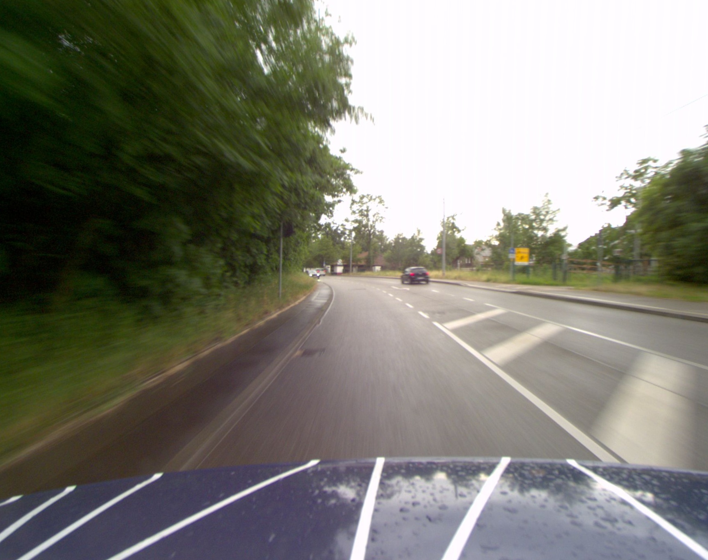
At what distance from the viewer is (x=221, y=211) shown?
799cm

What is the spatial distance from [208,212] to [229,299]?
390 centimetres

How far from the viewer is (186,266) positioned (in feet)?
28.5

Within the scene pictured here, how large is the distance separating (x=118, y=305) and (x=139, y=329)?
610 millimetres

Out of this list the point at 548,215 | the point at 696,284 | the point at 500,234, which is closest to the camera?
the point at 696,284

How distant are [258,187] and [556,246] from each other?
99.2 feet

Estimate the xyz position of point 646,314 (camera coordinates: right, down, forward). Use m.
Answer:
(8.10, 0.95, 9.68)

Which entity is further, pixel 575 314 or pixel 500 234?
pixel 500 234

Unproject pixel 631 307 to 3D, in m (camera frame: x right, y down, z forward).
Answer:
(8.96, 0.88, 11.31)

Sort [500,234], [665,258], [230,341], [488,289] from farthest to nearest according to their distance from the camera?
[500,234] → [488,289] → [665,258] → [230,341]

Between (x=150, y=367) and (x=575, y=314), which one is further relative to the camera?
(x=575, y=314)

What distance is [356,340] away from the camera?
28.4 ft

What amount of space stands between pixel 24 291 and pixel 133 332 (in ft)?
7.72

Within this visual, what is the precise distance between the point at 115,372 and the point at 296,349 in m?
3.51

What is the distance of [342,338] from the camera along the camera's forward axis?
9.04m

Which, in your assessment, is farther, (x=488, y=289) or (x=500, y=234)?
(x=500, y=234)

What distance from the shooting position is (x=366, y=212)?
72601mm

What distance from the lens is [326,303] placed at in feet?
55.6

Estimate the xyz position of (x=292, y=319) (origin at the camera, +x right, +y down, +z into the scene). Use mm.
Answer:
(-1861, 1202, 11665)

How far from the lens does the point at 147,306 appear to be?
795 centimetres

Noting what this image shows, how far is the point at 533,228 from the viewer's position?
103 feet

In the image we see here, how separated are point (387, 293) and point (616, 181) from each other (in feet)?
156

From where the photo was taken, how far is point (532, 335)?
26.7 feet
